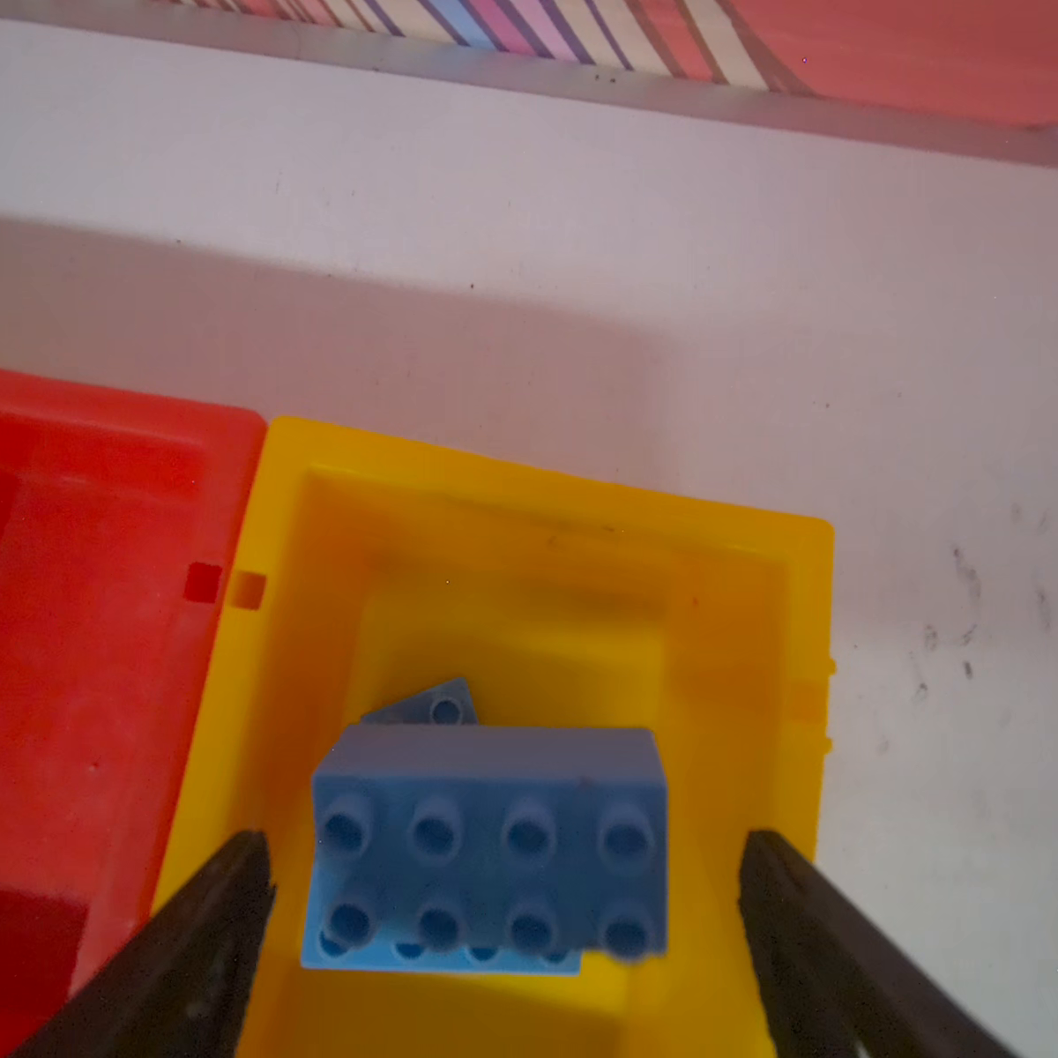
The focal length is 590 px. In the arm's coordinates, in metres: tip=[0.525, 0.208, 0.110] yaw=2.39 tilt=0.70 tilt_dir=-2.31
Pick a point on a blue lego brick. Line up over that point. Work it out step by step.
Blue lego brick: pixel (491, 835)
Spot straight below the gripper: (491, 862)
Error right in the image ≈ 0.001 m
Error up in the image ≈ 0.006 m
Image right, in the arm's axes = (cos(yaw), sin(yaw)) = (cos(2.39), sin(2.39)) = (-0.731, 0.683)
Image up, in the arm's axes = (-sin(yaw), cos(yaw)) = (-0.683, -0.731)
Move = error right · image right + error up · image up = 0.001 · (-0.731, 0.683) + 0.006 · (-0.683, -0.731) = (-0.005, -0.004) m
New position = tip + move = (0.525, 0.208) + (-0.005, -0.004) = (0.520, 0.204) m
Distance to move = √((-0.005)² + (-0.004)²) = 0.006 m
Lined up before moving (within 0.02 m)? 0.006 < 0.02, so yes
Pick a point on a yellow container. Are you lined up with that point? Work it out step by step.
Yellow container: pixel (550, 611)
Spot straight below the gripper: (491, 862)
Error right in the image ≈ 0.018 m
Error up in the image ≈ 0.045 m
Image right, in the arm's axes = (cos(yaw), sin(yaw)) = (cos(2.39), sin(2.39)) = (-0.731, 0.683)
Image up, in the arm's axes = (-sin(yaw), cos(yaw)) = (-0.683, -0.731)
Move = error right · image right + error up · image up = 0.018 · (-0.731, 0.683) + 0.045 · (-0.683, -0.731) = (-0.044, -0.021) m
New position = tip + move = (0.525, 0.208) + (-0.044, -0.021) = (0.481, 0.187) m
Distance to move = √((-0.044)² + (-0.021)²) = 0.049 m
Lined up (within 0.02 m)? 0.049 ≥ 0.02, so no
